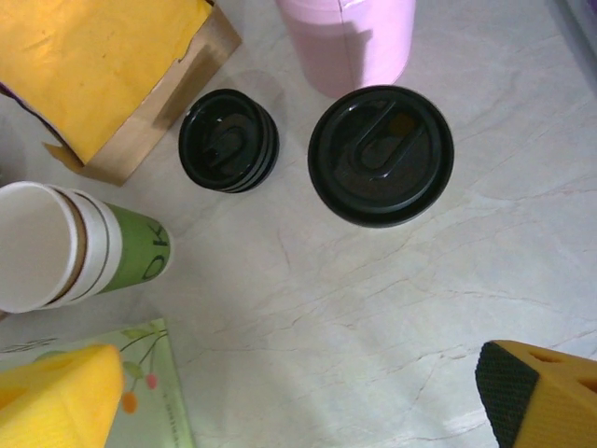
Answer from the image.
- Tell me the x, y and z of the loose lid as seen from the camera, in centimeters, with x right, y down, z forward.
= (-6.0, -7.9, 34.0)
- I need the 3D location of the pink tumbler in the camera's coordinate frame (x right, y down, z forward). What is it in centimeters?
= (4.1, -12.6, 25.2)
